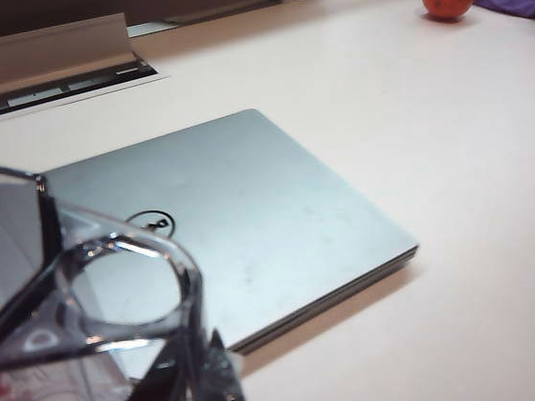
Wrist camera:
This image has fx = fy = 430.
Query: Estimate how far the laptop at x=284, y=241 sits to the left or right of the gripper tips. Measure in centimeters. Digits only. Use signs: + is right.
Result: 4.0
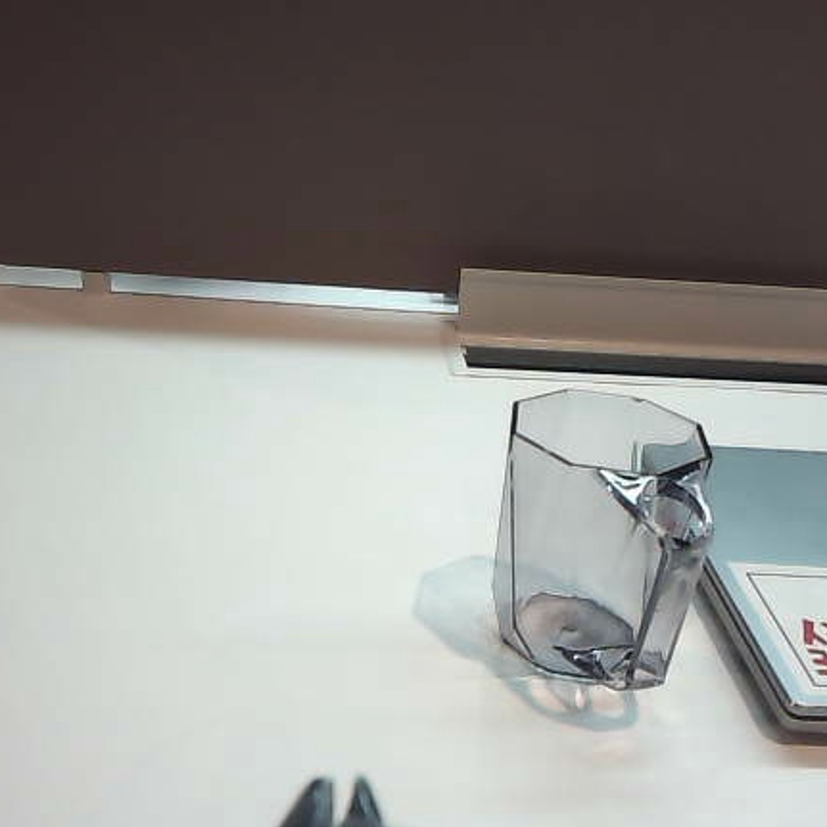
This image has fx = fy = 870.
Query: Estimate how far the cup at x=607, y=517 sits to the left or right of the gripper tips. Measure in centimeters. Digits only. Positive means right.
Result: 7.2
